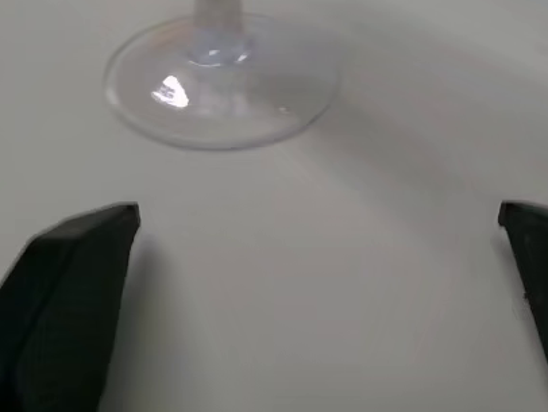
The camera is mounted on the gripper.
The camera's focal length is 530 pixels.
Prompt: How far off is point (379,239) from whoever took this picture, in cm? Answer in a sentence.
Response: Point (379,239) has a depth from the camera of 12.0 centimetres.

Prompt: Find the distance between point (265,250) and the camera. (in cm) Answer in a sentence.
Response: From the viewpoint of this photo, point (265,250) is 11.8 centimetres away.

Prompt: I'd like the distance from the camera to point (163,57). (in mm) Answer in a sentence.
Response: Point (163,57) lies at roughly 165 millimetres from the camera.

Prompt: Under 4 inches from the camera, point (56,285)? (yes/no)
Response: yes

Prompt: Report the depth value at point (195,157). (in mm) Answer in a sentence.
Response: Point (195,157) sits 140 millimetres from the camera.

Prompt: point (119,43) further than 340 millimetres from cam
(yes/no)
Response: no

